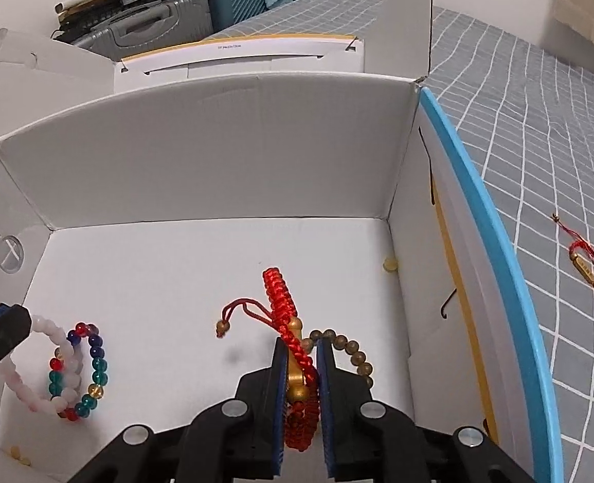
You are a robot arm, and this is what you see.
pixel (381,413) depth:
7 cm
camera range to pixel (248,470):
6 cm
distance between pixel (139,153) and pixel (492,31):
105 cm
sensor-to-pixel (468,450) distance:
5 cm
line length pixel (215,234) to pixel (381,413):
19 cm
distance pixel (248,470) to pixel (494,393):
8 cm
